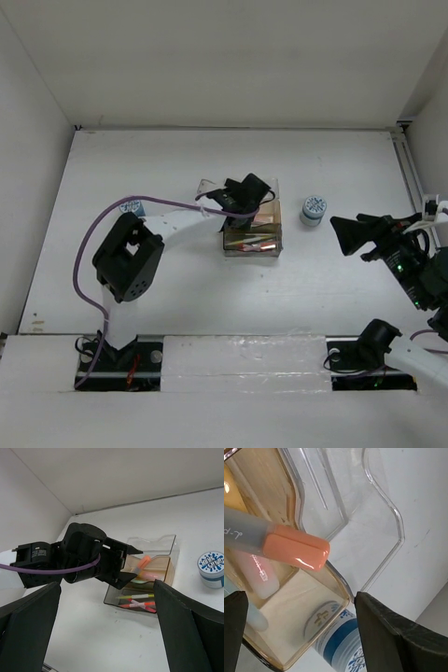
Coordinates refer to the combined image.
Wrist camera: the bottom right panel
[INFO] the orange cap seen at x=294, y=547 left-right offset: left 0.5 centimeters
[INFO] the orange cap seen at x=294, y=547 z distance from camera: 16.0 centimeters
